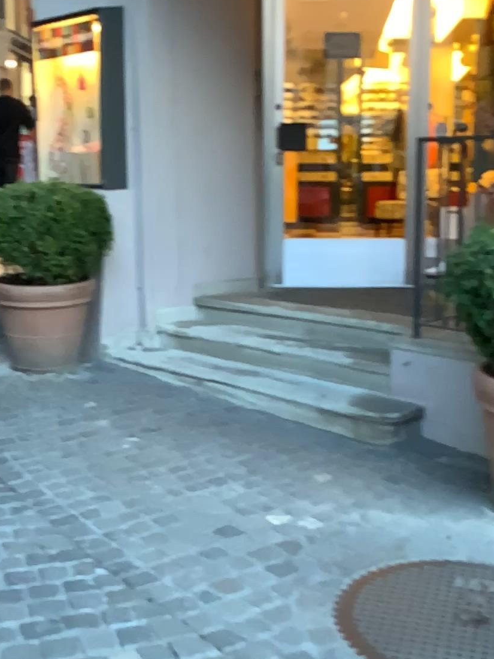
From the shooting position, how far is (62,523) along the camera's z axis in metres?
3.08

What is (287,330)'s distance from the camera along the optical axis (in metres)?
4.78

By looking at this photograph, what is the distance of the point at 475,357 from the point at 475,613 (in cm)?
93

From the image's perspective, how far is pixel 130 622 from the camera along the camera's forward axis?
8.12 ft

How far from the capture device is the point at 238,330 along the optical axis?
4957 millimetres

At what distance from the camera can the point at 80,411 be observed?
170 inches

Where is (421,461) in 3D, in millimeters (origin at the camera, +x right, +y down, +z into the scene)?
(689, 517, 3751)

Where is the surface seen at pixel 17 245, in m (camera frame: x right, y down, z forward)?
(-1.16, -0.42, 4.76)

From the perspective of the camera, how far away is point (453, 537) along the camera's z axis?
3.07 m

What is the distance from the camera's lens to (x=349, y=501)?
11.0 feet

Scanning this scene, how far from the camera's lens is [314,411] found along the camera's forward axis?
4257 millimetres

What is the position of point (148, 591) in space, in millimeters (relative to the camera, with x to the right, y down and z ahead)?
(-274, 724, 2649)

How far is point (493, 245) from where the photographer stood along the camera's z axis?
2944 mm
